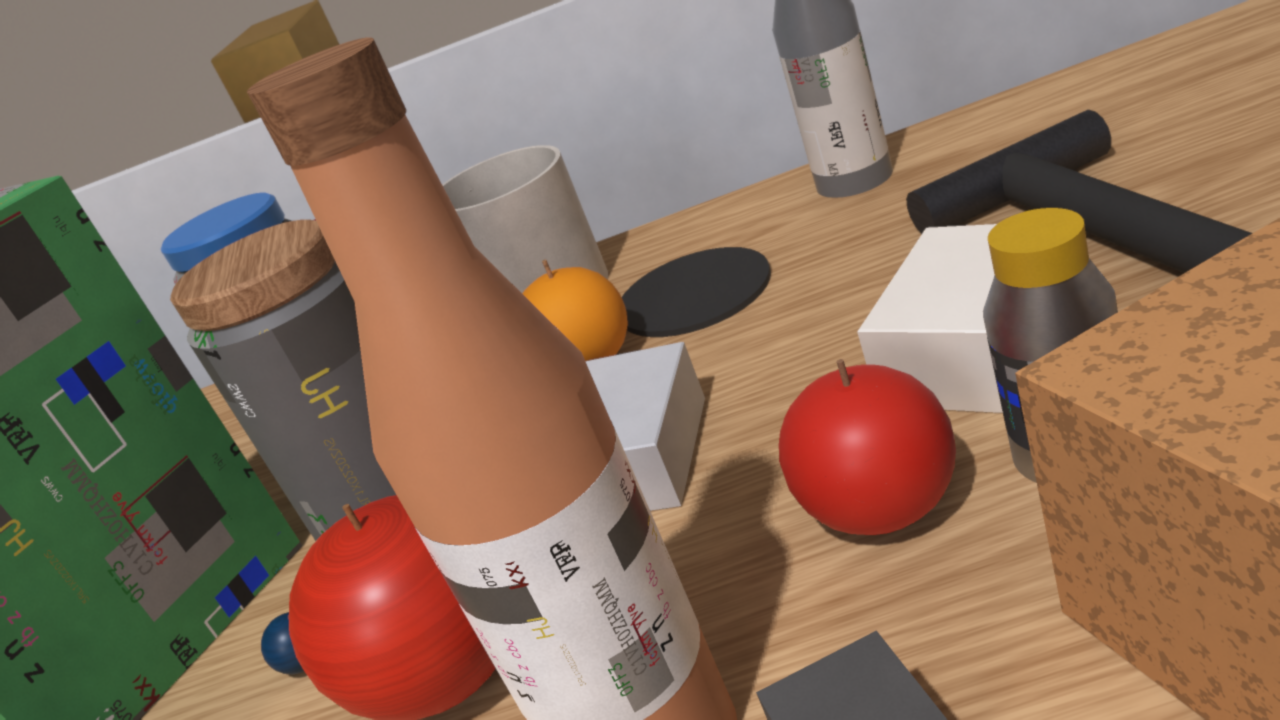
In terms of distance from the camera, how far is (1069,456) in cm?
28.0

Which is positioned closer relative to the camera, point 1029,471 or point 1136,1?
point 1029,471

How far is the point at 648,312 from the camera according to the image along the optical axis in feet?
1.95

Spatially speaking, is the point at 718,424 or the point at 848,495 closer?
the point at 848,495

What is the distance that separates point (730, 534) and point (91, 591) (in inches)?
10.21

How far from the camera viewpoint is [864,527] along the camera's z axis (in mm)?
365

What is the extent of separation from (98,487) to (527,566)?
25.3cm

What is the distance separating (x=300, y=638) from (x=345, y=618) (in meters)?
0.02

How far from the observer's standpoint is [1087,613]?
0.31 metres

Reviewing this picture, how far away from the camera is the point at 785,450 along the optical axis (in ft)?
1.23

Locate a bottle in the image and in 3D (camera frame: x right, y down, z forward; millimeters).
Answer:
(489,421), at (-36, 15, 249)

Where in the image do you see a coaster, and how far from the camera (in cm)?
(695, 291), 59.6 cm

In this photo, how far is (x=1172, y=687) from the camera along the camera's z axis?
0.950 feet

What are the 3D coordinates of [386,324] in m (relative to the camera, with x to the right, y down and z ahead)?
(-0.059, -0.008, 0.246)

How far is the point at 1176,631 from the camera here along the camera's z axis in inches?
10.79

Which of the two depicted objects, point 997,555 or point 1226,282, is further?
point 997,555

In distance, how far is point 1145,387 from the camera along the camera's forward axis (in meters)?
0.26

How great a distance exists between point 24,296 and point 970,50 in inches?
30.91

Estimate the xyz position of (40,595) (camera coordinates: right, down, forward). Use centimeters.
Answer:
(-23.3, 9.2, 40.8)
